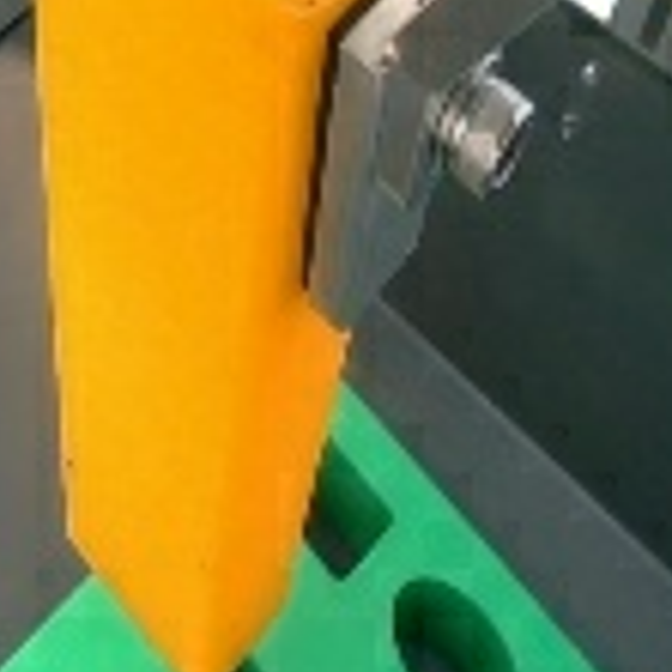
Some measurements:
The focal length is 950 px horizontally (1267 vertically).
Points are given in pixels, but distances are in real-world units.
[INFO] Euclidean distance the spot at pixel column 9, row 299 to the spot at pixel column 426, row 662: 25.2 centimetres
[INFO] the spot at pixel column 21, row 317 depth (from camera): 48.3 centimetres
[INFO] the spot at pixel column 402, row 196 depth value: 12.0 centimetres
[INFO] distance the spot at pixel column 584, row 305 to the spot at pixel column 21, row 317: 27.8 centimetres
[INFO] the spot at pixel column 239, row 130 distance from lens: 12.2 centimetres
[INFO] range the spot at pixel column 402, row 196 to the spot at pixel column 81, row 112: 5.3 centimetres
[INFO] the spot at pixel column 9, row 299 vs the spot at pixel column 81, row 112 depth delta: 34.5 centimetres
[INFO] the spot at pixel column 584, row 305 depth estimate: 45.2 centimetres
